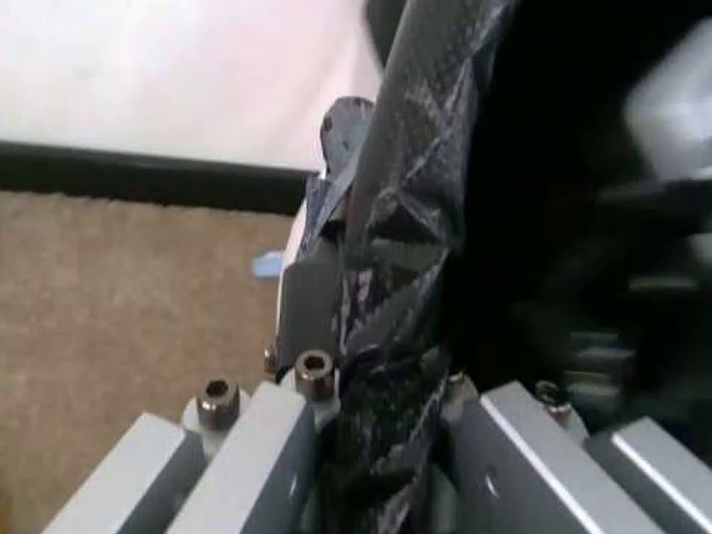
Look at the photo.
Of the spot at pixel (267,474) and the spot at pixel (77,263), the camera is farther from the spot at pixel (77,263).
From the viewpoint of this photo, the spot at pixel (220,114) is 18 in away.
Of the spot at pixel (111,289) and the spot at pixel (15,407), the lower depth value goes to the spot at pixel (15,407).
The spot at pixel (108,363) has a depth from the camera of 17 in.
The distance between the lens and the spot at pixel (220,2) is 15 in.
A straight line from the spot at pixel (220,114) to the spot at pixel (220,2) would be 4 in long.
